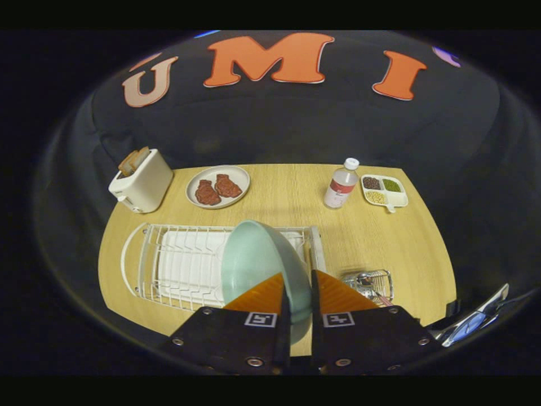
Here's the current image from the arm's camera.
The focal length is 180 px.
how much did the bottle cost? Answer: Can't tell the price from the photo.
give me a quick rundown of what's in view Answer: A gripper is over a wooden table with a pale green bowl at a white dish rack, plus a toaster, a plate of food, a bottle and a divided tray, in front of a dark backdrop with big letters.
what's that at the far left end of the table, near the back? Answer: a white toaster with bread
Looking at this photo, what's the depth of the cream toaster at pixel (143, 180)? A rough figure will do. Reply in plain English. Answer: That's 45 cm.
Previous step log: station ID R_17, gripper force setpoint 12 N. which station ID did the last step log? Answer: R_17
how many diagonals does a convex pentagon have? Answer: A convex pentagon has five diagonals.
What's the distance from my viewpoint to the grey plate at pixel (217, 186)? A rough figure will do. Reply in plain English. Answer: Its depth is about 55 cm.
